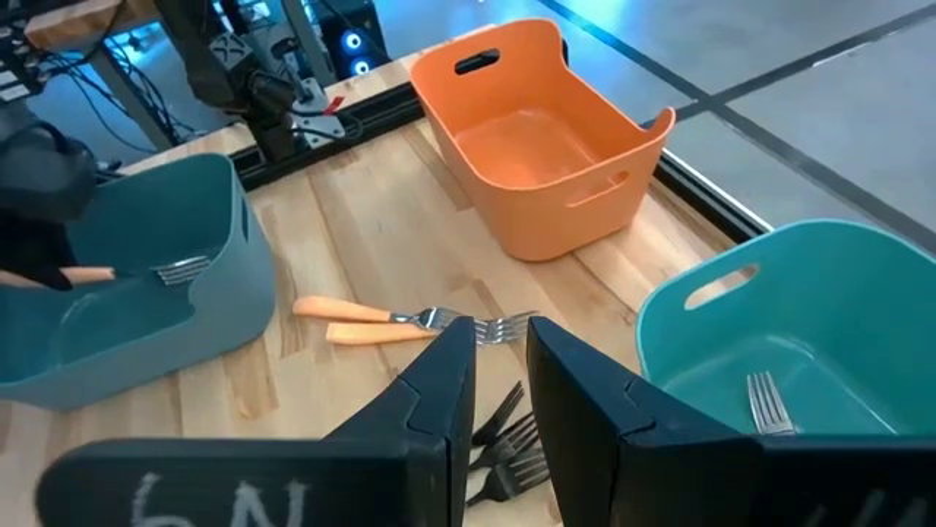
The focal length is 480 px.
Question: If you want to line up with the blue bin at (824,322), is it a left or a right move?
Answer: The blue bin at (824,322)? right.

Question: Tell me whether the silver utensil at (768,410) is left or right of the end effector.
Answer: Right, as far as I can tell.

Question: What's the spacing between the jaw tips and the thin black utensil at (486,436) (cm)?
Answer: 29.1 cm.

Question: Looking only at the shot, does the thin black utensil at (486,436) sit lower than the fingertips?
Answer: Yes.

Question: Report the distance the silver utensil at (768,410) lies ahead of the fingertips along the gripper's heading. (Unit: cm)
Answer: About 19.1 cm, forward only.

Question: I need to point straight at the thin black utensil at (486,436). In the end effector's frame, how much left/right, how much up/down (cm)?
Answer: You'd move 0.6 cm to the right and 20.6 cm down.

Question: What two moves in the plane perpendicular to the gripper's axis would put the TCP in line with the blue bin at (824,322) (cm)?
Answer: The in-plane displacement from the gripper axis to the blue bin at (824,322) amounts to 25.6 cm to the right and 11.1 cm down.

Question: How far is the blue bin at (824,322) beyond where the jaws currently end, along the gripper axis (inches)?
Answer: That'd be 8.5 in.

